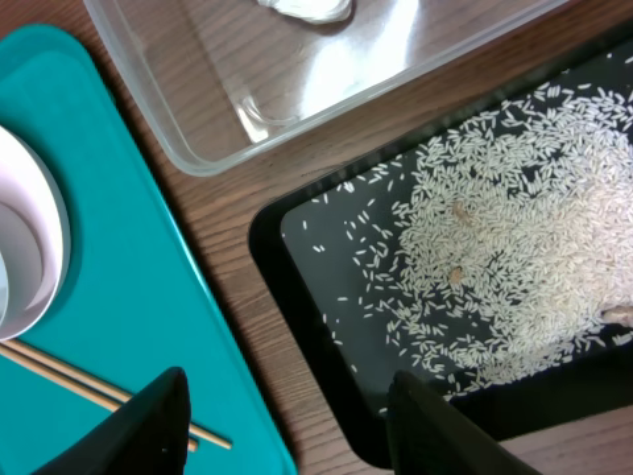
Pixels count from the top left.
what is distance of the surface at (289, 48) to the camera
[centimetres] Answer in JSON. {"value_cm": 27.3}
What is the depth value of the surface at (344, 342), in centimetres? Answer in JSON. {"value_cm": 30.3}
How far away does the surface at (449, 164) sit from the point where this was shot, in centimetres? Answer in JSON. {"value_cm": 27.0}
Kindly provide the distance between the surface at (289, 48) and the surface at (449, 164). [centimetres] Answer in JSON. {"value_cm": 12.5}
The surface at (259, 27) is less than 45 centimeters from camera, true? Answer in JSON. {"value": true}
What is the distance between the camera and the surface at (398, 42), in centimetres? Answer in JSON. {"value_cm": 26.3}
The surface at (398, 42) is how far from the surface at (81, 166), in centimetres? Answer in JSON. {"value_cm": 24.1}
